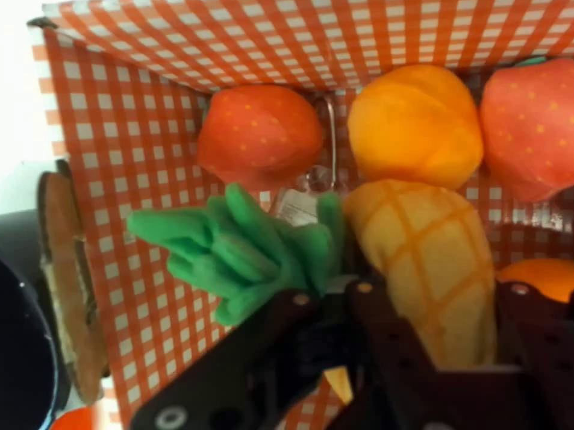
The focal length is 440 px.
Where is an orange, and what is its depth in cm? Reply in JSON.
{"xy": [556, 275], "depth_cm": 17.4}
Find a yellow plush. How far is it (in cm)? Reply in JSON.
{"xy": [414, 126], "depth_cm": 16.3}
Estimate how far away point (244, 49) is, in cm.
16.3
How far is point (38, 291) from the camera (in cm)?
19.1
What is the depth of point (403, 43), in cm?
15.9
